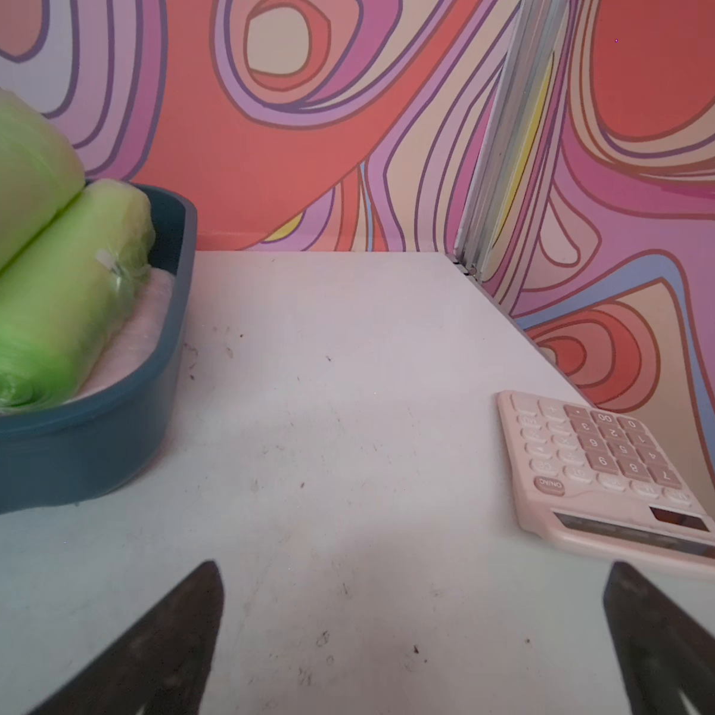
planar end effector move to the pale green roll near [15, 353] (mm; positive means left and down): +160, -17
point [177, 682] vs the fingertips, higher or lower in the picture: lower
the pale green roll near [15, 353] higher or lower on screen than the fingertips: higher
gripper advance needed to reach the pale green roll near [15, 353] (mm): 81
